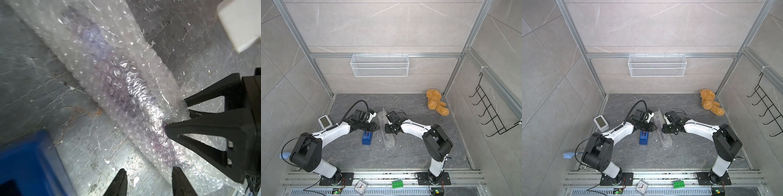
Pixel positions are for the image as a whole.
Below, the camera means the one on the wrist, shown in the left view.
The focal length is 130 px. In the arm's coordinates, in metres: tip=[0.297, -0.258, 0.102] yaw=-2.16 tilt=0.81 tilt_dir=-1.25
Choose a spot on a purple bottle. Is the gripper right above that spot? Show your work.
Purple bottle: at (117, 81)
Spot straight below the gripper: (112, 154)
Offset right in the image ≈ -0.013 m (as if seen from straight overhead; perspective puts the point's pixel right of the landing spot)
Offset up in the image ≈ 0.075 m
Image right, in the arm's axes = (cos(yaw), sin(yaw)) = (cos(-2.16), sin(-2.16)) = (-0.556, -0.831)
Image up, in the arm's axes = (-sin(yaw), cos(yaw)) = (0.831, -0.556)
Move = offset right × image right + offset up × image up = -0.013 × (-0.556, -0.831) + 0.075 × (0.831, -0.556) = (0.070, -0.031) m
Target = tip + move = (0.297, -0.258) + (0.070, -0.031) = (0.367, -0.289) m
Distance to move = √(0.070² + (-0.031)²) = 0.077 m
Lined up (within 0.02 m)? 0.077 ≥ 0.02, so no
